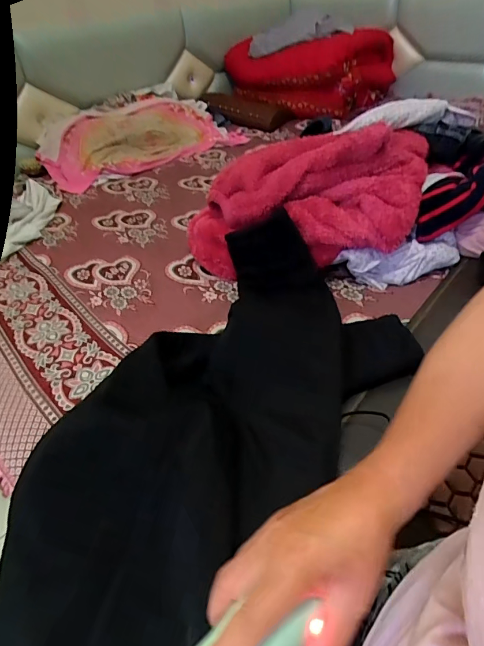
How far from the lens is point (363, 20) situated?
1837 millimetres

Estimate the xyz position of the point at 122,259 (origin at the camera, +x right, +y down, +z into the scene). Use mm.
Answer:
(-291, -153, 991)

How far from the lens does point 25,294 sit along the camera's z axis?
90.6 centimetres

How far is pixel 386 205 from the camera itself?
75.2cm

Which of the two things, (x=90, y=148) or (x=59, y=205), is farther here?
(x=90, y=148)

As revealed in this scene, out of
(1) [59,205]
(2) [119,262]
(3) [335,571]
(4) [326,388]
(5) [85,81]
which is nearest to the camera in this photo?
(3) [335,571]

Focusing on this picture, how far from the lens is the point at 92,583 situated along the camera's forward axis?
1.275 feet

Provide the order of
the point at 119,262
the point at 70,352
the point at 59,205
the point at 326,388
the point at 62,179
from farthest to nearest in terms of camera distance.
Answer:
the point at 62,179 > the point at 59,205 > the point at 119,262 > the point at 70,352 > the point at 326,388

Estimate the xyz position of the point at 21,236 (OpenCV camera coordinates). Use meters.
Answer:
(-0.567, -0.224, 1.052)

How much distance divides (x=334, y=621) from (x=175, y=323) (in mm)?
598

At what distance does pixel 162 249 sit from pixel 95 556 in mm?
749

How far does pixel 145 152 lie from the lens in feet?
4.90

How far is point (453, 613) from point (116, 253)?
3.152 feet

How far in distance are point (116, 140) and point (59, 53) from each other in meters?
0.36

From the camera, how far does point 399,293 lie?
810mm

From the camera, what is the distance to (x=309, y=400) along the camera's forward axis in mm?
600

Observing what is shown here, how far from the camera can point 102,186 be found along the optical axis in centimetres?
134.5

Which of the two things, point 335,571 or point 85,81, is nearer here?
point 335,571

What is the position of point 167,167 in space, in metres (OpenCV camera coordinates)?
(-0.262, -0.550, 1.445)

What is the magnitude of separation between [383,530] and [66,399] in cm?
54.3

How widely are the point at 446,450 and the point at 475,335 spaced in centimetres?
9.6

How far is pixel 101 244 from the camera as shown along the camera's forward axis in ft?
3.49

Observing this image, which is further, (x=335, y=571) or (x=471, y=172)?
(x=471, y=172)
